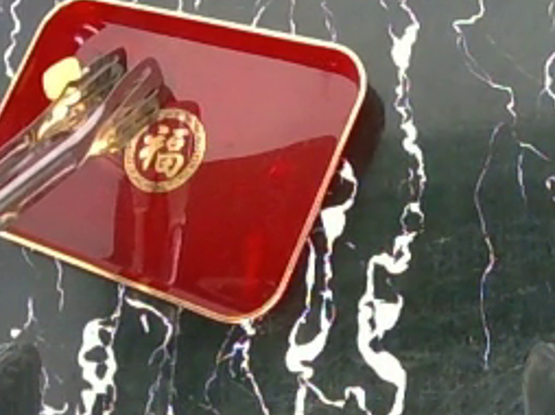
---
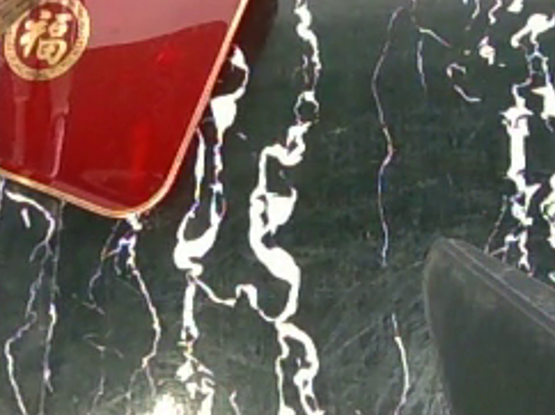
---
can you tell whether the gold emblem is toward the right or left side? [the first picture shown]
left

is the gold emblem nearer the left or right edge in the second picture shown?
left

